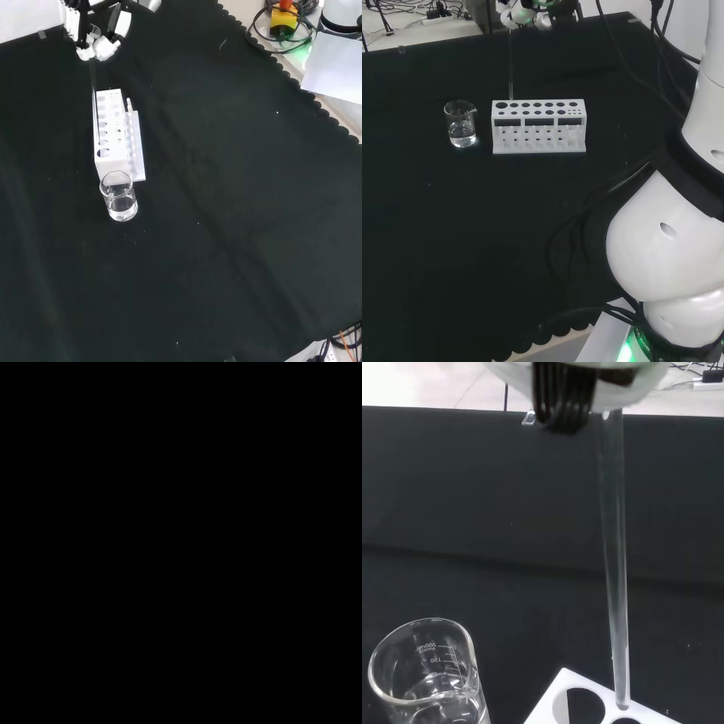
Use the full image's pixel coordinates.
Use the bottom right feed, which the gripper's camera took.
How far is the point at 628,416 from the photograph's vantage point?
76.6cm

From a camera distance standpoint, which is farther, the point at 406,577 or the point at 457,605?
the point at 406,577

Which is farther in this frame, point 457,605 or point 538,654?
point 457,605

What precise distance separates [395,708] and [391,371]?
2.929m

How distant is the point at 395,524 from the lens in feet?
1.998

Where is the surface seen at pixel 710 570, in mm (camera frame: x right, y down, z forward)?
(161, 27, 512)

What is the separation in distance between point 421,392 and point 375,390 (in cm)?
26.6

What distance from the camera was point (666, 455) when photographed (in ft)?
2.222

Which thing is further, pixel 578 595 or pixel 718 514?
pixel 718 514

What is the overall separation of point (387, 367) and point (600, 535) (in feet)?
9.184

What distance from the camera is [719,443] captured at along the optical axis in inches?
27.11

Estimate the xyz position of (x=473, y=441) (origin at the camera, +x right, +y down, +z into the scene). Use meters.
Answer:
(-0.100, -0.146, 0.747)

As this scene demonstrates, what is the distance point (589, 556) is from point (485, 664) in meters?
0.164

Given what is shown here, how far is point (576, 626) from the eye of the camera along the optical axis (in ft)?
1.544

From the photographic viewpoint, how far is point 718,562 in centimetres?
52.0

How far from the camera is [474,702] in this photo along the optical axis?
354 mm

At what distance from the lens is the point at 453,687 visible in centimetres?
39.4
